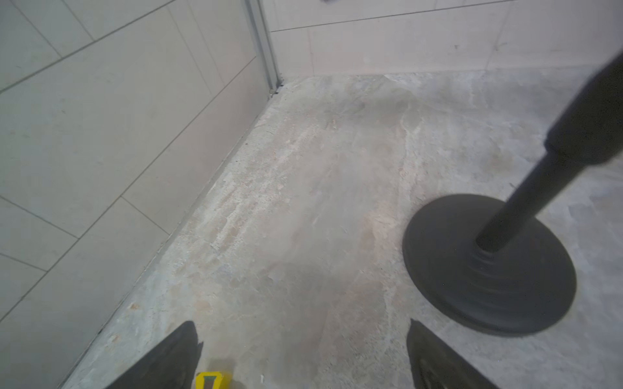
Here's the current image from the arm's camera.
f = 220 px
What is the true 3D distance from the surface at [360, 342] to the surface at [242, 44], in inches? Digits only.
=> 16.9
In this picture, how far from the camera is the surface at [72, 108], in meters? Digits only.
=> 0.206
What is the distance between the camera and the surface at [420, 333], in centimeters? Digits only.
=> 8.2
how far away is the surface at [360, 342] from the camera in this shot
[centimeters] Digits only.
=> 16.5
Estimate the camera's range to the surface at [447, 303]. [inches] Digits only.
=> 6.4
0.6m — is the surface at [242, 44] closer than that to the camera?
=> Yep
